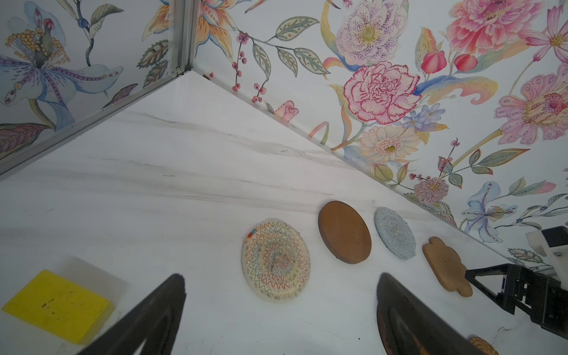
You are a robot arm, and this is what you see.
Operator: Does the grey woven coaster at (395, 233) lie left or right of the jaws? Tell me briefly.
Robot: From what I can see, right.
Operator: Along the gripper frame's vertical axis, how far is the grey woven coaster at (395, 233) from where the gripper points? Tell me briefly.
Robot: The gripper should go 207 mm down.
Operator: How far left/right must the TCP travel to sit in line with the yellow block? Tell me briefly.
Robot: 180 mm left to line up with the yellow block.
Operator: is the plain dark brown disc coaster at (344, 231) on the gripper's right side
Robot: Yep.
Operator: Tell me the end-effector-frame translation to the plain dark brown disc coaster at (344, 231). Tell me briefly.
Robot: Go 112 mm right, 160 mm down and 212 mm forward.
